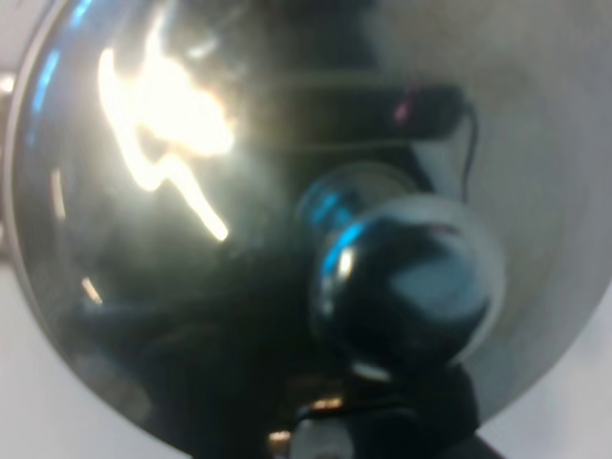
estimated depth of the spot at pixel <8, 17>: 30.5 cm
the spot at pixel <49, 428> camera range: 31.0 cm
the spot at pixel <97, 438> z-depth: 31.6 cm
